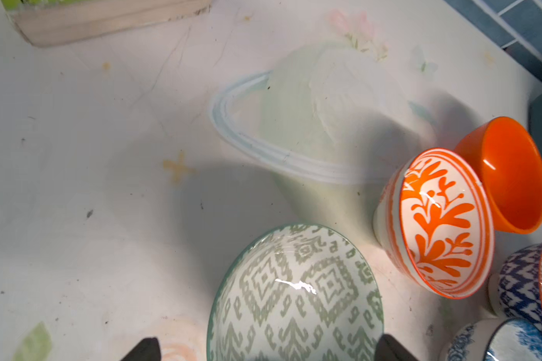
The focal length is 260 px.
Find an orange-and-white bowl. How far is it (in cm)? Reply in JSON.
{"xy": [432, 222], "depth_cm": 25.3}
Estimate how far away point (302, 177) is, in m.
0.231
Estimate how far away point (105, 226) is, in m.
0.170
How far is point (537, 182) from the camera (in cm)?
28.1
